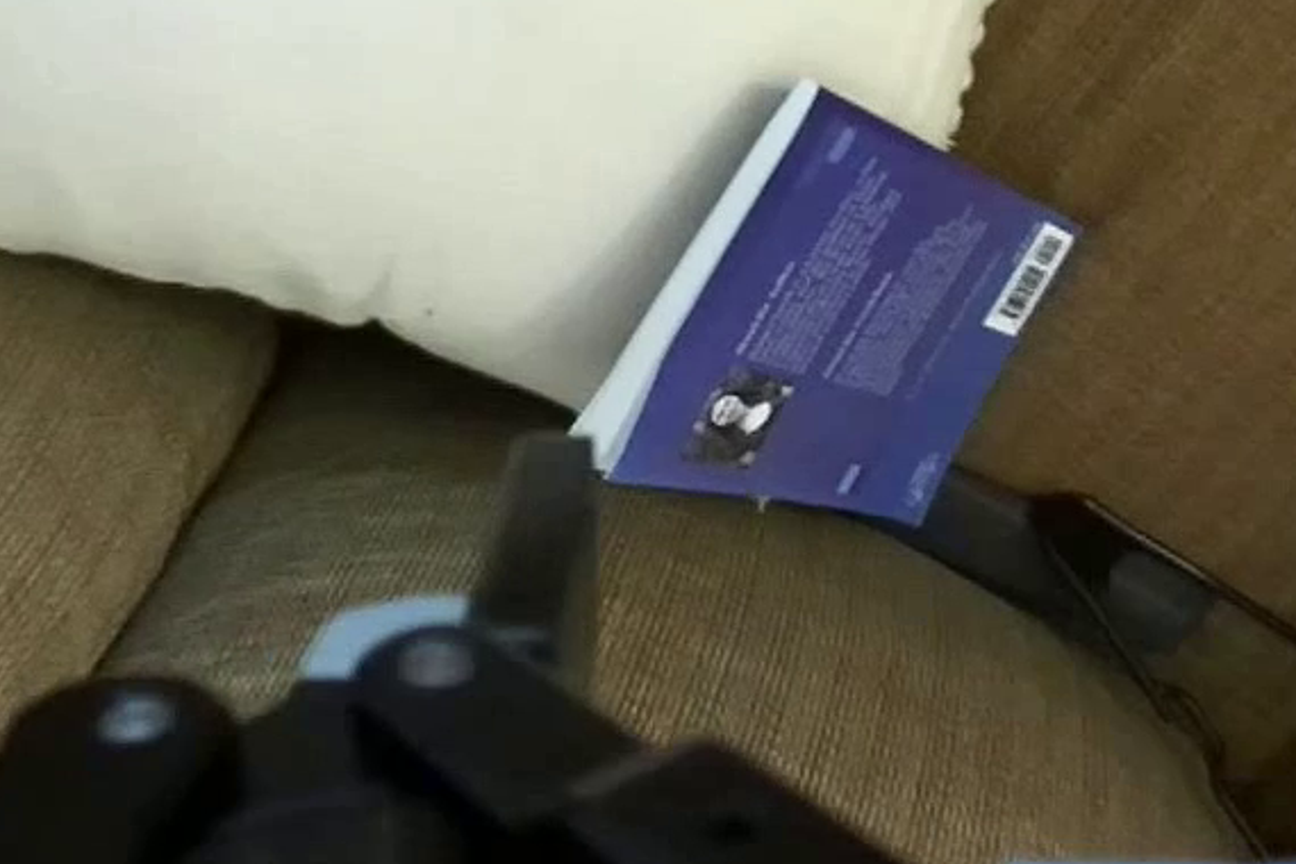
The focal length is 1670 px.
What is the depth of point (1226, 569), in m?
0.78
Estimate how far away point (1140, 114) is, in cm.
70.1
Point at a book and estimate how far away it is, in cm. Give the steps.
Location: (837, 326)
Endpoints: (734, 496), (929, 144)
Span in pixels = sqrt((929 - 734)**2 + (496 - 144)**2) = 402 px
Actual span ~ 15.5 cm
Depth = focal length * actual span / span in pixels = 1670 * 15.5 / 402 = 64.4 cm
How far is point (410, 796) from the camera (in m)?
0.11
